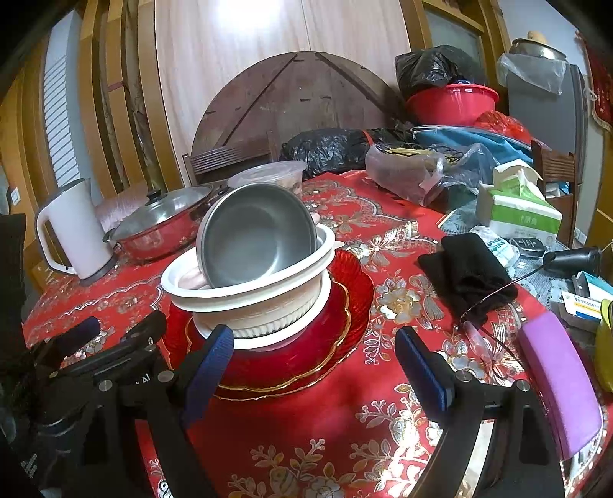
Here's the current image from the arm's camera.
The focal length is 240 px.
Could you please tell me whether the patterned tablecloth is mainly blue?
No, it's mainly red.
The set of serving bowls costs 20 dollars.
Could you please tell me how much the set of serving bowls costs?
20 dollars.
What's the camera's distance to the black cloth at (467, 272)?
20.4 cm
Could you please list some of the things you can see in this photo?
There are stacked bowls, red dishes with gold rims, a white kettle, a lidded pot, a black cloth, plastic bags, a tissue pack and a purple object on a red tablecloth.
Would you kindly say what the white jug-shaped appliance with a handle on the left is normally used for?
It looks like an electric kettle, which is normally used for boiling water.
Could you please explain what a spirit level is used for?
A spirit level is used to check whether a surface is perfectly horizontal or vertical.
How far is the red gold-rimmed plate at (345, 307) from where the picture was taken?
20.5 cm
